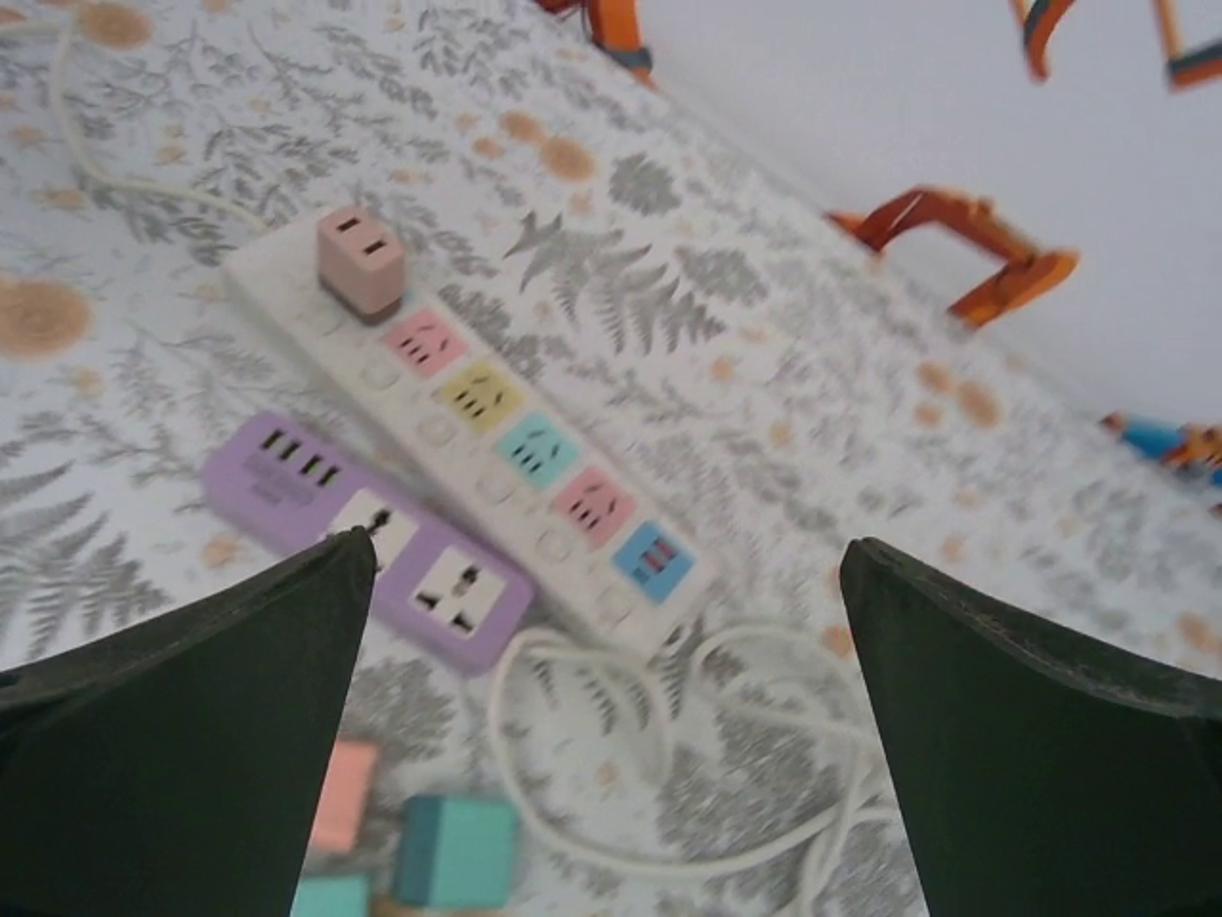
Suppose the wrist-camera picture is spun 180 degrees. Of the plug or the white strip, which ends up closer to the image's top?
the white strip
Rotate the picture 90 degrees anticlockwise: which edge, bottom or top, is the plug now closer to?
bottom
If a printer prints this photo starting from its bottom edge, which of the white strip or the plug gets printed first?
the white strip
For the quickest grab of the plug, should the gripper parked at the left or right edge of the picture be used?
left
